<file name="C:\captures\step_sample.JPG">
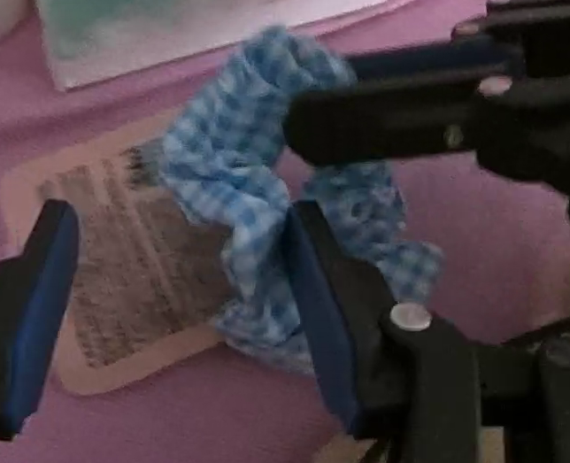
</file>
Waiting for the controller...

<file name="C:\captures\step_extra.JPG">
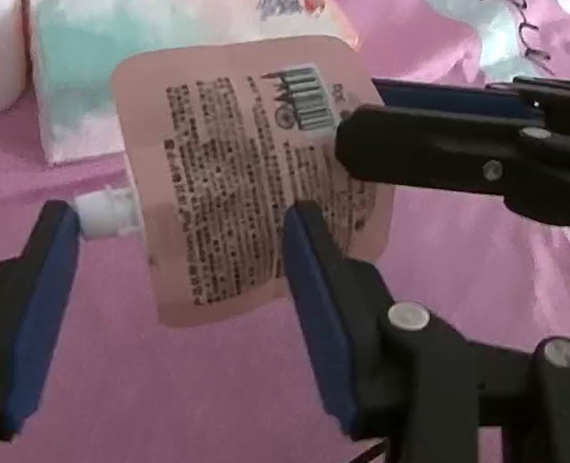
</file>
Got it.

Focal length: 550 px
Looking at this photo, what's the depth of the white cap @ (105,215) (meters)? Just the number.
0.116

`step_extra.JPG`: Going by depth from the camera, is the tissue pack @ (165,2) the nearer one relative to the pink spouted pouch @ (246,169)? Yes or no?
no

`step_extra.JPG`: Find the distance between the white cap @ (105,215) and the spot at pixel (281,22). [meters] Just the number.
0.116

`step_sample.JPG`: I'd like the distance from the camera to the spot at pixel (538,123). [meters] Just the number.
0.097

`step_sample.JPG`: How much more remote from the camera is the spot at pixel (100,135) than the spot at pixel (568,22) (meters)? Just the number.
0.030

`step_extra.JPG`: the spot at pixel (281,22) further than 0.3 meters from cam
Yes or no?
no

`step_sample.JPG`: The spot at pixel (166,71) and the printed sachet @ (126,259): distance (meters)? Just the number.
0.063

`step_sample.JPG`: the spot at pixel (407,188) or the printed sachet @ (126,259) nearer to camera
printed sachet @ (126,259)

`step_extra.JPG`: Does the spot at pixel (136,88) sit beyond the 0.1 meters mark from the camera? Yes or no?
yes

